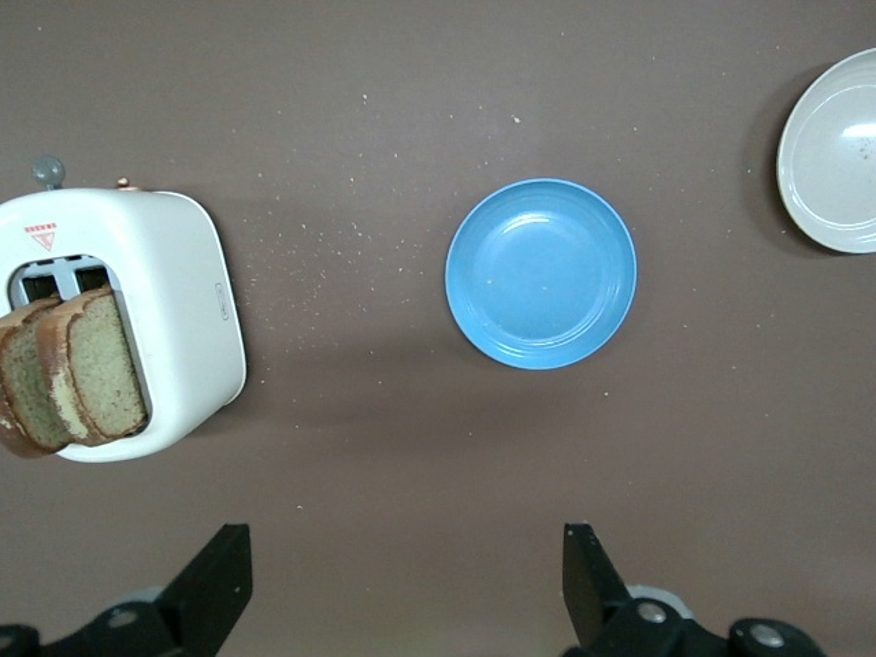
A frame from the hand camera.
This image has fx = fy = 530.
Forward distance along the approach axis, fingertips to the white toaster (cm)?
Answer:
28.9 centimeters
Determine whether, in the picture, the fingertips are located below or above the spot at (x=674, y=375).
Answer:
below
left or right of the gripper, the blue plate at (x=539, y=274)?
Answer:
right
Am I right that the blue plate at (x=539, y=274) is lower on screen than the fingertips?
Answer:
no
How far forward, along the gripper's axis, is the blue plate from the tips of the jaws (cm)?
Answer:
41.0 centimeters
